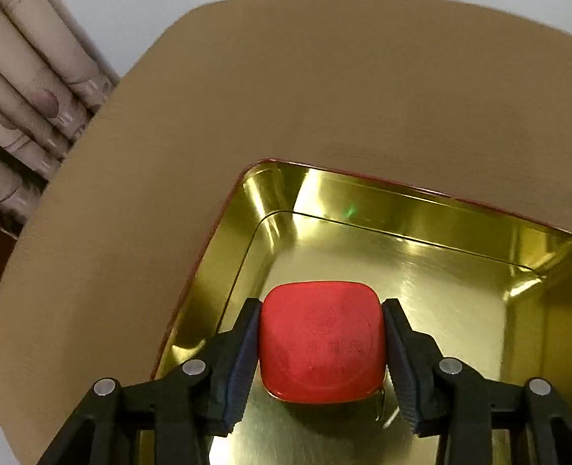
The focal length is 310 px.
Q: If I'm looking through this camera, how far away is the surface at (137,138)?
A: 25.6cm
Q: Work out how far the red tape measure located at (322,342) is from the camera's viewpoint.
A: 10.2cm
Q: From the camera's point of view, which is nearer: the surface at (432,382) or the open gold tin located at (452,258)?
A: the surface at (432,382)
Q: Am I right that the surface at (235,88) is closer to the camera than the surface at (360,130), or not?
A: no
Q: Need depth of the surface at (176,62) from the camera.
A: 29.9cm
